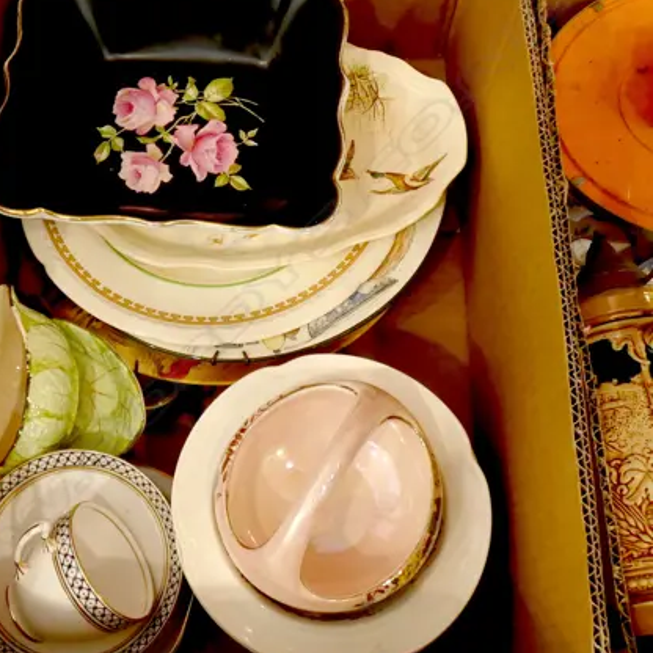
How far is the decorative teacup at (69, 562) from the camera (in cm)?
48.8
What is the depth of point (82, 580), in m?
0.459
